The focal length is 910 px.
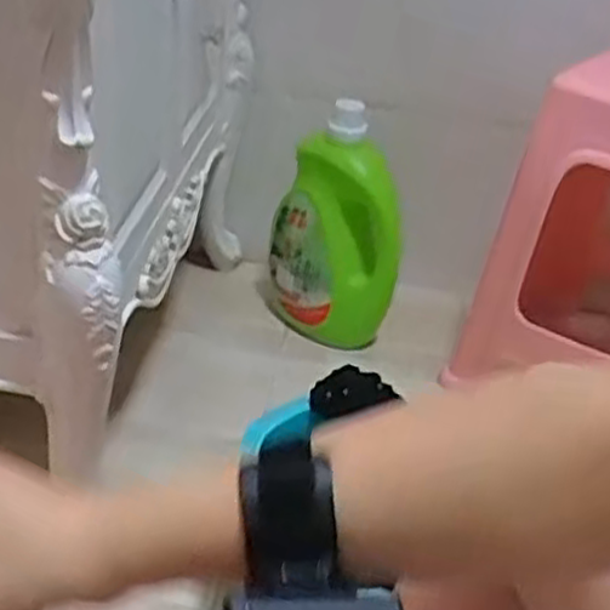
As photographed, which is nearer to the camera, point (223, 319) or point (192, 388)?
point (192, 388)

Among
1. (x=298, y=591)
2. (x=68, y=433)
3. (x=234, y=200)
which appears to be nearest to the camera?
(x=298, y=591)

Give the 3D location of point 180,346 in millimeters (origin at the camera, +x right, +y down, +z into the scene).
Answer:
(-196, 65, 1425)

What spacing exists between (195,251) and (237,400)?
454 mm

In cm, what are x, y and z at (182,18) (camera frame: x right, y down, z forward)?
(-14.8, -34.6, 112.5)

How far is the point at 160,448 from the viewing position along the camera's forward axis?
1.176 meters

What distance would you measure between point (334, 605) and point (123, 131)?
0.809 meters

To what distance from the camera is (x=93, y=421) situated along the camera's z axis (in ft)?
3.052

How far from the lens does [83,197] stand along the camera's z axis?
30.82 inches

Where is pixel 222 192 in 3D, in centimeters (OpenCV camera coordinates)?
(-14.0, -19.0, 155.2)

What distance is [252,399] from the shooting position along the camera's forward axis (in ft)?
4.411

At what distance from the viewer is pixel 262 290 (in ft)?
5.301

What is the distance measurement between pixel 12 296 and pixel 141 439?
38.4 cm

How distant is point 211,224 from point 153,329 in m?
0.280

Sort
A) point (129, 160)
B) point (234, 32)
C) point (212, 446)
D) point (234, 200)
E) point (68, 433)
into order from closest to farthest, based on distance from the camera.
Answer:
point (68, 433)
point (129, 160)
point (212, 446)
point (234, 32)
point (234, 200)

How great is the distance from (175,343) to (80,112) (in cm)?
70.7

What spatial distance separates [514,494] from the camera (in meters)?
0.350

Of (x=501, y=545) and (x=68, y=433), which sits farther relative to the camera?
(x=68, y=433)

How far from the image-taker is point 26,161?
0.771 meters

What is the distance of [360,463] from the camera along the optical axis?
1.178 ft

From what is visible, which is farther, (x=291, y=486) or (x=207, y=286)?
(x=207, y=286)

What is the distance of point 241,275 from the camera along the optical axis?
1.682m

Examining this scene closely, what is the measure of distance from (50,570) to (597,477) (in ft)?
0.699
